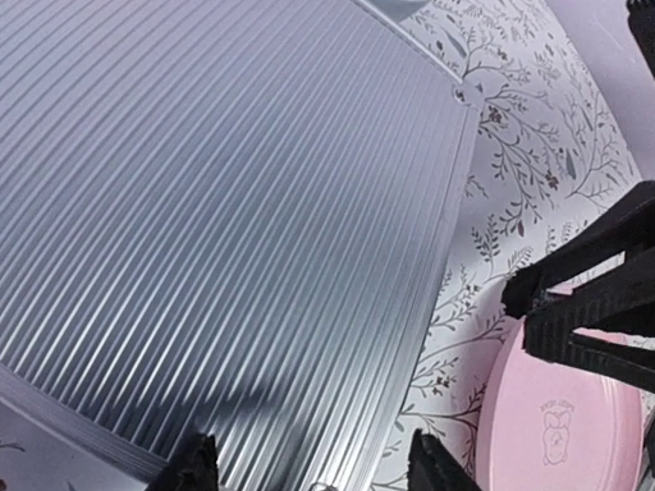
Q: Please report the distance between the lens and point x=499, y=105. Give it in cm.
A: approximately 32.0 centimeters
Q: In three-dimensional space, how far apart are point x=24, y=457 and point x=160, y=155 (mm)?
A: approximately 119 millimeters
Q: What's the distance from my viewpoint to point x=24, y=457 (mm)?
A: approximately 117 millimeters
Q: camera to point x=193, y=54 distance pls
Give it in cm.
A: approximately 12.5 centimeters
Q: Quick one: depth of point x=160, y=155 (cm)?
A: approximately 11.2 centimeters
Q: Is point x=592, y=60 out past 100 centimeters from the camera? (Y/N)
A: N
